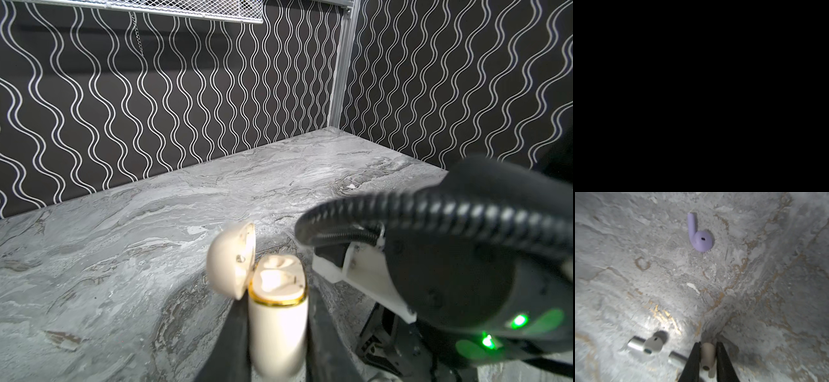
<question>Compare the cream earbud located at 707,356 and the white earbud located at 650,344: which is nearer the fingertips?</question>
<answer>the cream earbud</answer>
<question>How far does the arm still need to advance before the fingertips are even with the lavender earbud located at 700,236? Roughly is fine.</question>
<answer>3 centimetres</answer>
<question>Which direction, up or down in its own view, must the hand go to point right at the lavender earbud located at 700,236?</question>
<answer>up</answer>
